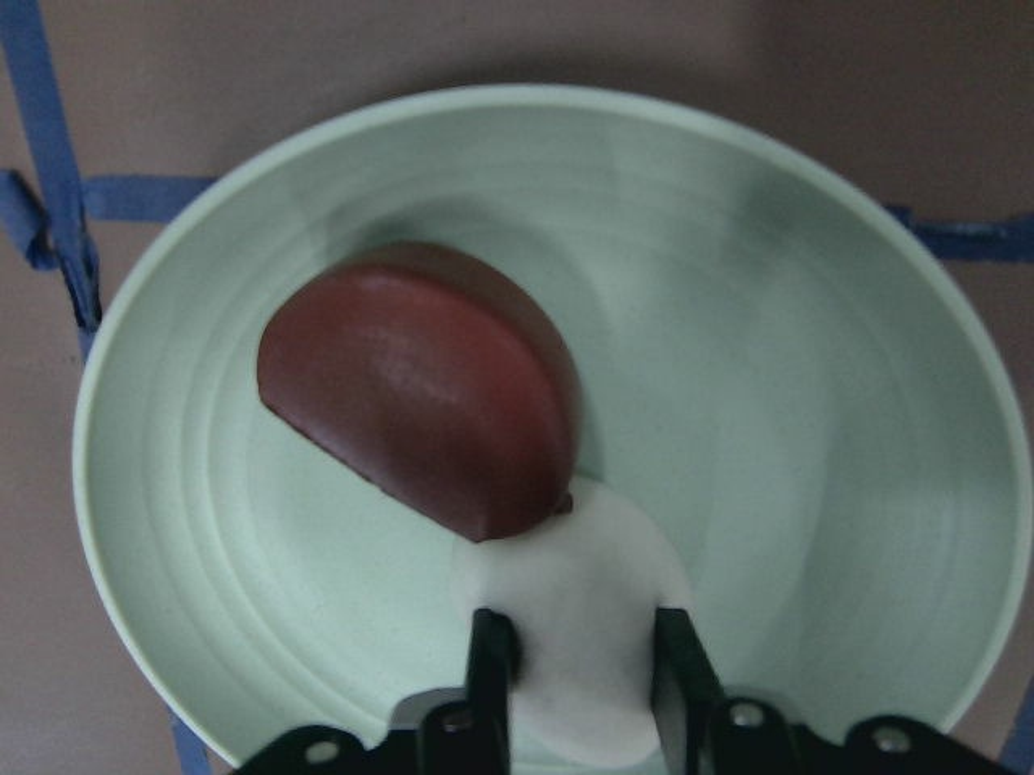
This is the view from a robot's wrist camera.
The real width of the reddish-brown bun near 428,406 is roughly 5.8 cm.
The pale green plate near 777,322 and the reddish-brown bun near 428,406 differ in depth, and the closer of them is the reddish-brown bun.
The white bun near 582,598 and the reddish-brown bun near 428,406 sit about 5.3 cm from each other.
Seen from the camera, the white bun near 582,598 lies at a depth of 15.1 cm.
